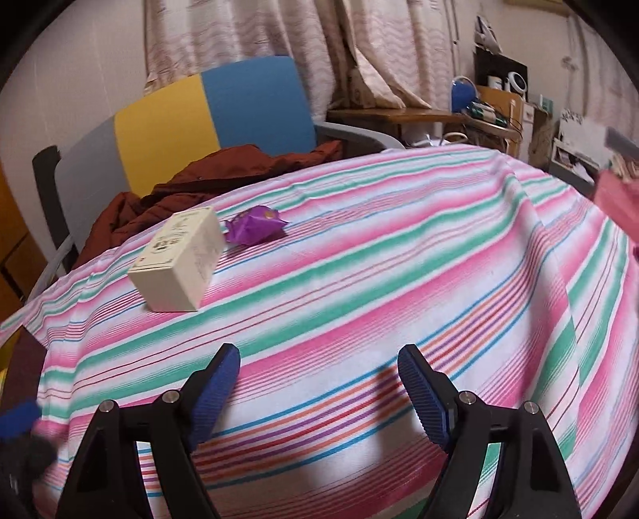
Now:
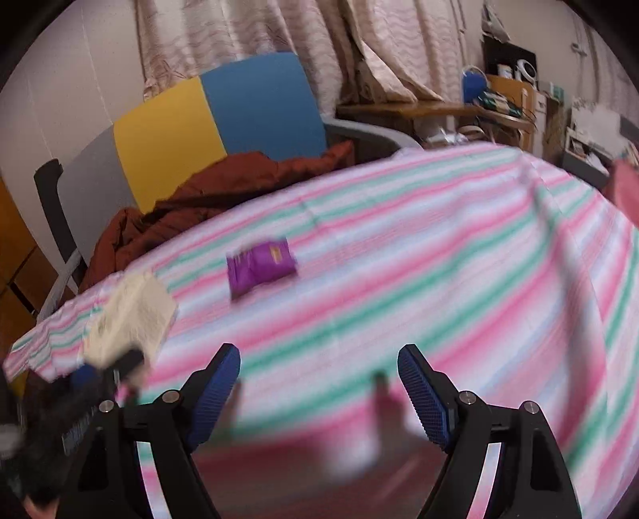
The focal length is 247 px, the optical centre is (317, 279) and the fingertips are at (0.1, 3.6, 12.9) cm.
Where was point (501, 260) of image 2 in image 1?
[466, 228]
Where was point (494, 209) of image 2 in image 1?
[464, 192]
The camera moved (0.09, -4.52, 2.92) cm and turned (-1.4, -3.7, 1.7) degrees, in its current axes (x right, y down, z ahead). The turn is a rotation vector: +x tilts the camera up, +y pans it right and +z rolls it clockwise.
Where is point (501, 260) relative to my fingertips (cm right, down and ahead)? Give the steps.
Match in image 1: (466, 228)
Lens distortion: too large to triangulate
Estimated depth ≈ 17.5 cm
Right of the camera ≈ 16.4 cm
Down from the camera ≈ -1.7 cm
From the fingertips = (right, down, depth) - fingertips = (16.4, -1.7, 17.5) - (0.1, 3.6, 12.9) = (16.3, -5.3, 4.6) cm
Would closing now pinch that exact spot? no
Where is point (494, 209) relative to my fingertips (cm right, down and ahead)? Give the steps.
Match in image 1: (464, 192)
Lens distortion: too large to triangulate
Estimated depth ≈ 22.6 cm
Right of the camera ≈ 20.8 cm
Down from the camera ≈ -8.3 cm
From the fingertips = (right, down, depth) - fingertips = (20.8, -8.3, 22.6) - (0.1, 3.6, 12.9) = (20.7, -11.9, 9.7) cm
Would closing now pinch that exact spot? no
